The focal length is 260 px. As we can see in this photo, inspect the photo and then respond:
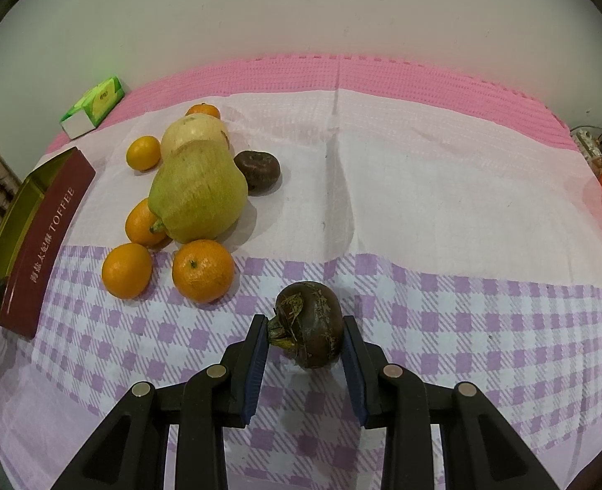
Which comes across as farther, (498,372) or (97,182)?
(97,182)

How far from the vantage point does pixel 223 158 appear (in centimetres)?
13.5

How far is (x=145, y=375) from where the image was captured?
12.6cm

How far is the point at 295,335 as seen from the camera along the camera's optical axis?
9.8 centimetres

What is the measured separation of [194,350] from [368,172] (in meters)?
0.172

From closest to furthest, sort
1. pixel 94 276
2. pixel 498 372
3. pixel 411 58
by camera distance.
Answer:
pixel 498 372 < pixel 94 276 < pixel 411 58

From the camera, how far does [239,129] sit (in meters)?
0.243

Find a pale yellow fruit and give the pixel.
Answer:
(195, 136)

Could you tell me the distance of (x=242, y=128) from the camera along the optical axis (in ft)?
0.799

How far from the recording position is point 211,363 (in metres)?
0.131

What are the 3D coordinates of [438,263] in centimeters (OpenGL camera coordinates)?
(9.1, -1.2, -15.3)

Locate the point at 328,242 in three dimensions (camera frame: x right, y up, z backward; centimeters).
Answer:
(1.8, 0.2, -16.4)

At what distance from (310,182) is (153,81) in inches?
18.40

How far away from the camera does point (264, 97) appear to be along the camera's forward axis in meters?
0.280

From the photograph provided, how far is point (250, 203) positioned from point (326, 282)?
3.34 inches

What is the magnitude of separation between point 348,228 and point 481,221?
0.117m

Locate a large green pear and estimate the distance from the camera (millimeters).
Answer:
[199, 194], 128 millimeters

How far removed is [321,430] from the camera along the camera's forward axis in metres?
0.108

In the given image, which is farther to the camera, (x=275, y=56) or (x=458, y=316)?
(x=275, y=56)
